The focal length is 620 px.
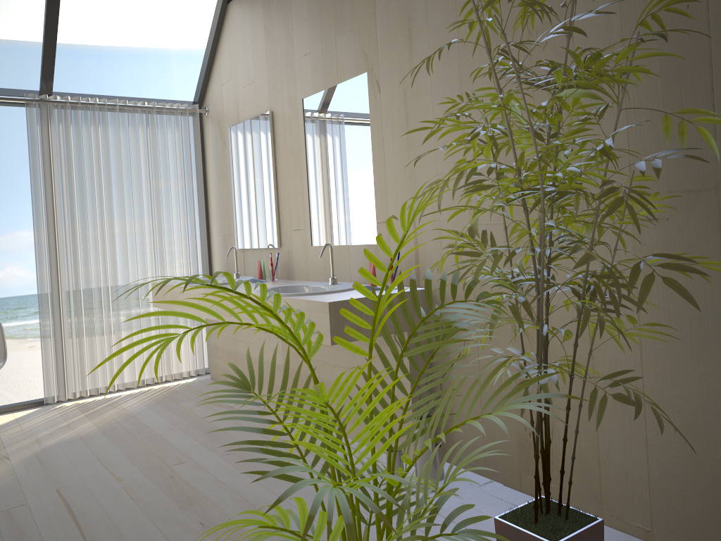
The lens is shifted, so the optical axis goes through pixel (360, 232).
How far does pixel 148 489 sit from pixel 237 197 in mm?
2201

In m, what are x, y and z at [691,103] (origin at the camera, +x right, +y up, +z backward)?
(0.97, 0.38, -1.82)

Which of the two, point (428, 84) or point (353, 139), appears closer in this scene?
point (428, 84)

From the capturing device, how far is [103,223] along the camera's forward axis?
14.3 ft

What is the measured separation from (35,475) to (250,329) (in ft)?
4.93

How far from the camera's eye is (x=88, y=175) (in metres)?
4.37

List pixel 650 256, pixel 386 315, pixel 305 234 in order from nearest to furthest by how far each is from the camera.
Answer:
pixel 386 315 → pixel 650 256 → pixel 305 234

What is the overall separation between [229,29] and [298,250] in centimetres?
177

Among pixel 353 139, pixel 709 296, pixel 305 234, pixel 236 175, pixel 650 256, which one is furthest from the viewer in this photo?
pixel 236 175

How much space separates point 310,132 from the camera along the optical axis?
3.60 m

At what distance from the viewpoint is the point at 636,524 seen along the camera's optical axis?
6.67 ft

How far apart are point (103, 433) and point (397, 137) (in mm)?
2349

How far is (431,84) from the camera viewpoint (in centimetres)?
273

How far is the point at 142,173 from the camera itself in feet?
15.1

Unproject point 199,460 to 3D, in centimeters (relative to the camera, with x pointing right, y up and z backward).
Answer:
(-77, -109, -300)

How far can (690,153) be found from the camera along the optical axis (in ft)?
6.00

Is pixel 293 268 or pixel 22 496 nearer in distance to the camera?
pixel 22 496

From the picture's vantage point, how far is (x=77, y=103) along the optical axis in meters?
4.30

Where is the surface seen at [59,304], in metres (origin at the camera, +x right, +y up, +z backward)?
(-2.03, -0.48, -4.20)

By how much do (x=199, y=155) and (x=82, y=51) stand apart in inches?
424

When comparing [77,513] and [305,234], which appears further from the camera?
[305,234]

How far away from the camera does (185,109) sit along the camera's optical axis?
4.74 m

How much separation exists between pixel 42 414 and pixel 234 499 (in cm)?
214
